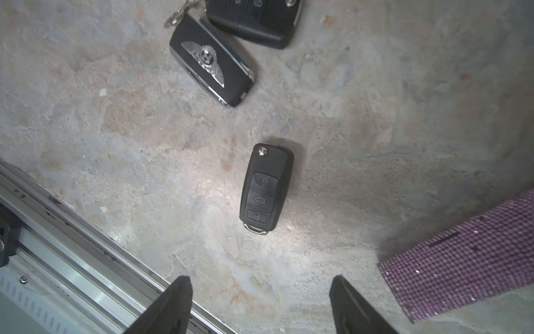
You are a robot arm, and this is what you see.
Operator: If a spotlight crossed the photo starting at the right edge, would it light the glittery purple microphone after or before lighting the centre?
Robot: before
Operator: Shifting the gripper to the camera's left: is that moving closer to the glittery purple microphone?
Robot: no
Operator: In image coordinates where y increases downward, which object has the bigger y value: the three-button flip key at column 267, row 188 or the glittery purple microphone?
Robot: the glittery purple microphone
